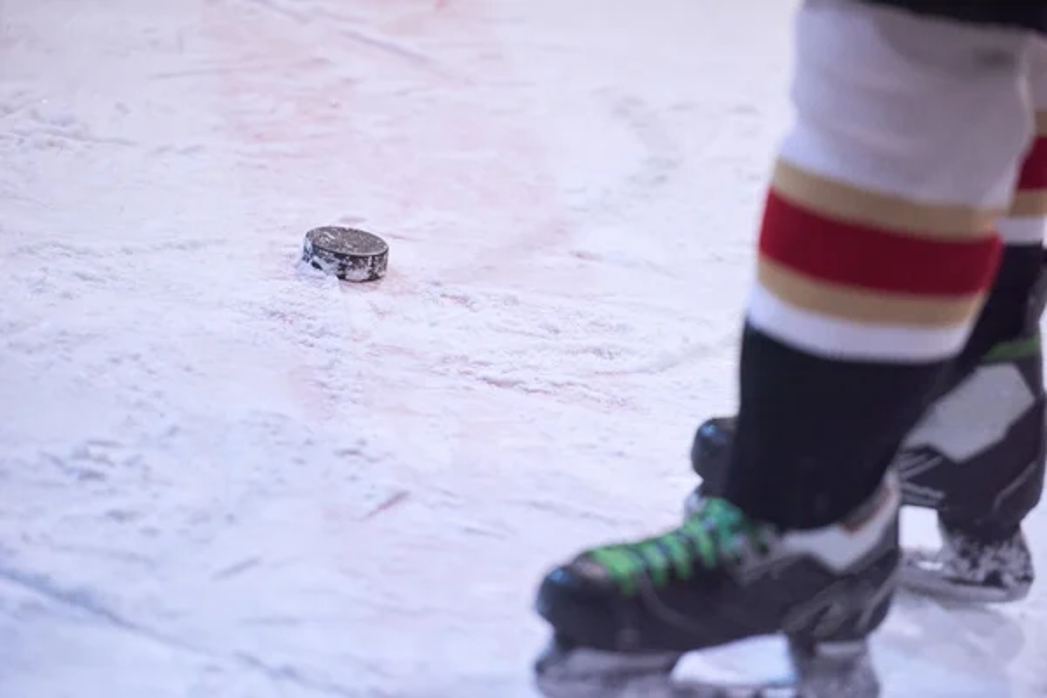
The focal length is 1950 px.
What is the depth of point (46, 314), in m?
1.818
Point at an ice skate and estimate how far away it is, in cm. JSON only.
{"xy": [950, 482], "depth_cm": 147.8}
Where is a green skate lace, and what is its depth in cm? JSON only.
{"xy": [684, 547], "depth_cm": 132.4}
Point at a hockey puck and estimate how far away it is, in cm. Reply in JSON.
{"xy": [346, 253], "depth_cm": 201.1}
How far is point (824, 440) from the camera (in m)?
1.263
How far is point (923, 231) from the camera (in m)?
1.227
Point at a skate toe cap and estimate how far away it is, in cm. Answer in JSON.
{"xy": [580, 604], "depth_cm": 129.6}
